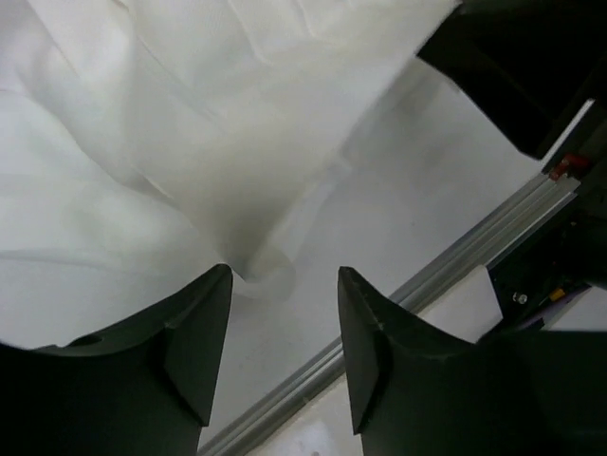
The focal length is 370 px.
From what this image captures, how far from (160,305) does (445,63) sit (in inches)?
6.20

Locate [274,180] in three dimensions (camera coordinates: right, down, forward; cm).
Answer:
(-1.4, -3.3, 23.9)

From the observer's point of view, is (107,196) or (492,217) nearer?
(107,196)

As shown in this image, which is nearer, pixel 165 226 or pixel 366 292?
pixel 366 292

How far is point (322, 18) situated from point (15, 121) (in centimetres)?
17.8

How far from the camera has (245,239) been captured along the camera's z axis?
0.243 metres

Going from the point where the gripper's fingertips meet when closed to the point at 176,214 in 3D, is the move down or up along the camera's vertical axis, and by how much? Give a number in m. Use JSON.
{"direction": "up", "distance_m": 0.027}

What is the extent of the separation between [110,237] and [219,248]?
0.064 m

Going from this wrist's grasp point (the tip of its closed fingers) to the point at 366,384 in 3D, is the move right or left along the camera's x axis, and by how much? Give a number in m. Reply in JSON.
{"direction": "right", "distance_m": 0.021}

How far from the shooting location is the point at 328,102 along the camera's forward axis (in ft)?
0.772

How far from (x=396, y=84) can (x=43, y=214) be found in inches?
9.19

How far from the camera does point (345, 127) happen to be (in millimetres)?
244

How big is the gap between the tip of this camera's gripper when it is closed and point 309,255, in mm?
118

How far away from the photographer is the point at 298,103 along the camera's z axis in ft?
0.761

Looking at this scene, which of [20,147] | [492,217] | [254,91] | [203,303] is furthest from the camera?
[492,217]

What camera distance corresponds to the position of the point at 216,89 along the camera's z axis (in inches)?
8.50

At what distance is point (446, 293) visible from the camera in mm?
326

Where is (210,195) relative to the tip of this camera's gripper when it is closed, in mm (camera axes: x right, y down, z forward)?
(-48, -39, 79)

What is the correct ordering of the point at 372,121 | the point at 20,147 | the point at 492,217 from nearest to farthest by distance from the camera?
1. the point at 20,147
2. the point at 372,121
3. the point at 492,217

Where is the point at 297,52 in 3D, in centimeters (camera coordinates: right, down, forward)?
(0.1, -10.8, 22.4)

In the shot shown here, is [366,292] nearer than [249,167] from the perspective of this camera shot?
Yes

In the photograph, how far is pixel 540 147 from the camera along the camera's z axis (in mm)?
147

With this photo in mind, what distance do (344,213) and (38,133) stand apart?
7.44 inches

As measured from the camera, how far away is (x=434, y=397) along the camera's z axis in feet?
0.164

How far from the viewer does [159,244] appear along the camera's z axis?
22.6cm

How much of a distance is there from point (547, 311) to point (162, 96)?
0.404 meters

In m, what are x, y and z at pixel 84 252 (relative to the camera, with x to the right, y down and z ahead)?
(-0.121, 0.012, 0.212)
